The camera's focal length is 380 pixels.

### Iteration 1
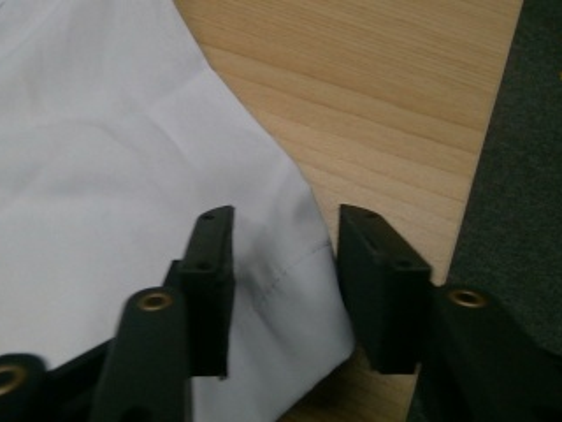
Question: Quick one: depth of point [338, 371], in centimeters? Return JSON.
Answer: {"result_cm": 9.8}


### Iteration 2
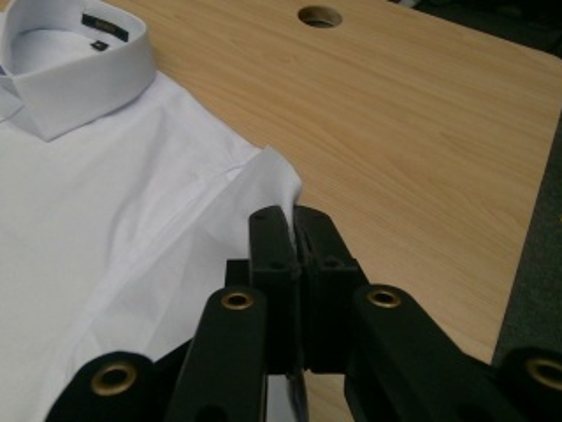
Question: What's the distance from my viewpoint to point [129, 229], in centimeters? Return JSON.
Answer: {"result_cm": 23.5}

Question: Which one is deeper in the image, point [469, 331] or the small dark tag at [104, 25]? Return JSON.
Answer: {"result": "small dark tag at [104, 25]"}

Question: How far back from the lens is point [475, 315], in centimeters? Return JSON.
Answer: {"result_cm": 23.3}


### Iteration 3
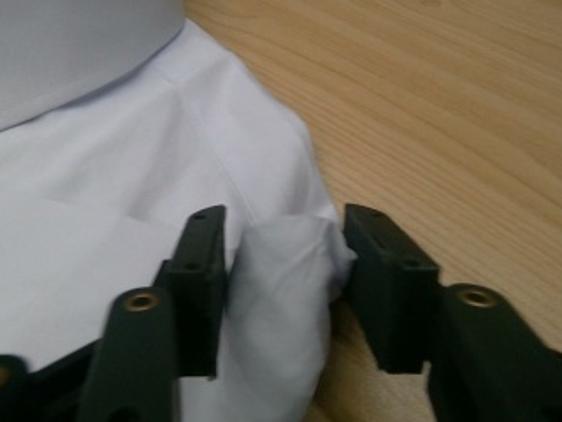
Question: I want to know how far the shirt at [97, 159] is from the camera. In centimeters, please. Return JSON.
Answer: {"result_cm": 12.5}

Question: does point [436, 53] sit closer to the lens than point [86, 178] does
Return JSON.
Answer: {"result": false}

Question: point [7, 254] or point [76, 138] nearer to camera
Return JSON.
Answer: {"result": "point [7, 254]"}


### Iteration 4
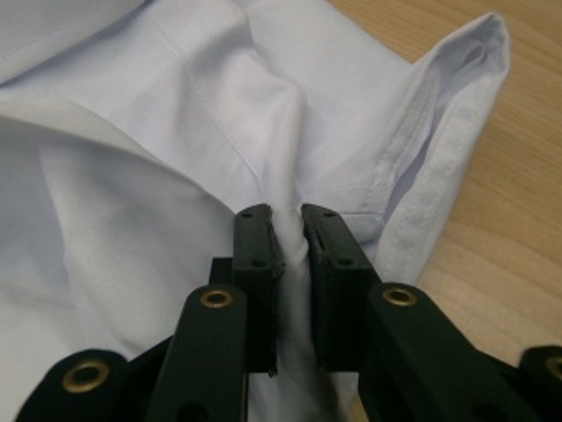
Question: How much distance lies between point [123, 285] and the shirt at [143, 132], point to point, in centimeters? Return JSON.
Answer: {"result_cm": 5.7}

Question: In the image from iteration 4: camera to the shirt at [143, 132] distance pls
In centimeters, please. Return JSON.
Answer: {"result_cm": 12.4}

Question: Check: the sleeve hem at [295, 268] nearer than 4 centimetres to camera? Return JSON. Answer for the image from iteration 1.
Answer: {"result": false}

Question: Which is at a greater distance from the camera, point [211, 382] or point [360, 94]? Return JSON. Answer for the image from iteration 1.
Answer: {"result": "point [360, 94]"}

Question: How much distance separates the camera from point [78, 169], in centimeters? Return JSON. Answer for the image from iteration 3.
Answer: {"result_cm": 12.3}

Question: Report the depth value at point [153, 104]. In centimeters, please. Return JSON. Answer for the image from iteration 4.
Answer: {"result_cm": 13.3}

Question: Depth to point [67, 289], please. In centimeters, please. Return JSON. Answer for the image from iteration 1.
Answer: {"result_cm": 10.7}

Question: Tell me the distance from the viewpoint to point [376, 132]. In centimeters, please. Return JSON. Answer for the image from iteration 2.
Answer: {"result_cm": 32.0}

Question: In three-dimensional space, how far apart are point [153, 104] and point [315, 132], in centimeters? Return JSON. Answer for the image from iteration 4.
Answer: {"result_cm": 5.8}

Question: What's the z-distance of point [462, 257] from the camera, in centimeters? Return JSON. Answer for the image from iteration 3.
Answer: {"result_cm": 11.8}

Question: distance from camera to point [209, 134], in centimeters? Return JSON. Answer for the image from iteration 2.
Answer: {"result_cm": 29.0}

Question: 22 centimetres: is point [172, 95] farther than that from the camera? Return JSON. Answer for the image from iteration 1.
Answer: {"result": false}

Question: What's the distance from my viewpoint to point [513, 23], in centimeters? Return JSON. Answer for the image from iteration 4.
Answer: {"result_cm": 18.2}

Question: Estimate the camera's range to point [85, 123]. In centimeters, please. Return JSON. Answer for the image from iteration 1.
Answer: {"result_cm": 13.3}

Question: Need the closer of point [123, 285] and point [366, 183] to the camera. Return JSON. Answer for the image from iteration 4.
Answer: {"result": "point [123, 285]"}

